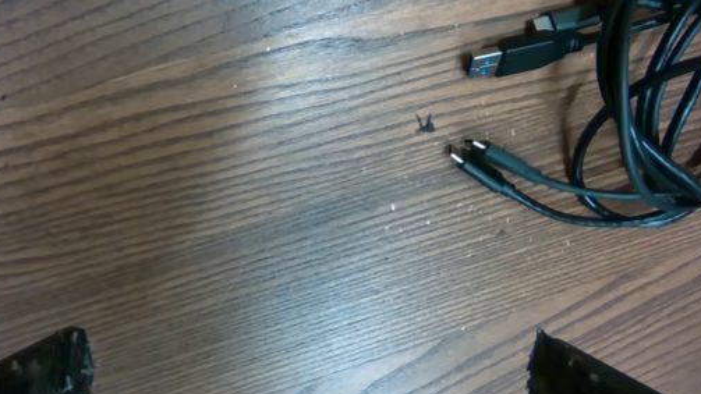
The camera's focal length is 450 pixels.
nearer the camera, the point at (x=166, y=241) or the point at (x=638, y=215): the point at (x=166, y=241)
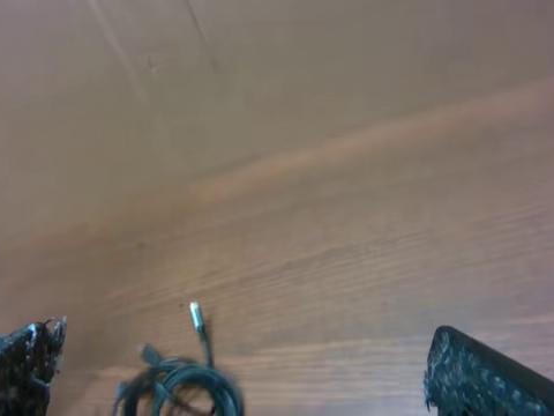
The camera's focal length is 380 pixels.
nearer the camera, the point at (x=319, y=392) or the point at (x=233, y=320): the point at (x=319, y=392)
